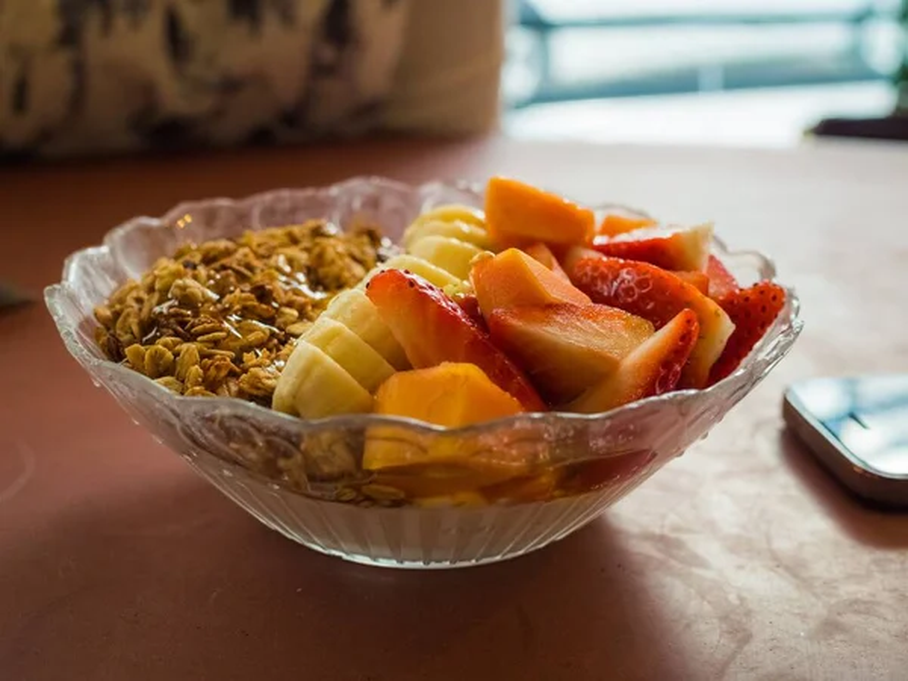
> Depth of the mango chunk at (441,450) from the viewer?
344 millimeters from the camera.
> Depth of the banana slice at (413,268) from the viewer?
413 millimeters from the camera.
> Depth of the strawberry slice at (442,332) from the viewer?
370 millimeters from the camera.
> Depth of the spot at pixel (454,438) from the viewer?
342 millimeters from the camera.
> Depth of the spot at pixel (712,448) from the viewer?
452 millimeters from the camera.
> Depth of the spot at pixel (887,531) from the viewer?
412 millimeters from the camera.
